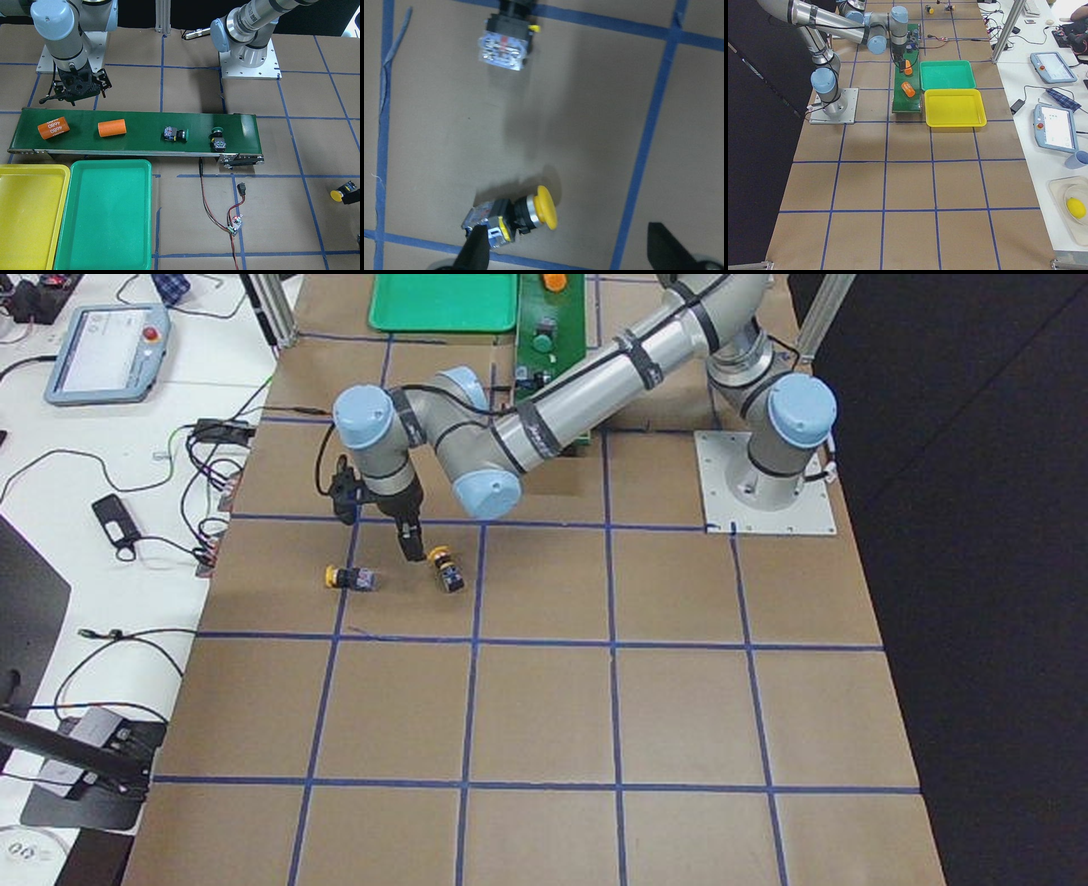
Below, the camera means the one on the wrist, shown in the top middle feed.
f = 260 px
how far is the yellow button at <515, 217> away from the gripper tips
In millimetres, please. 79
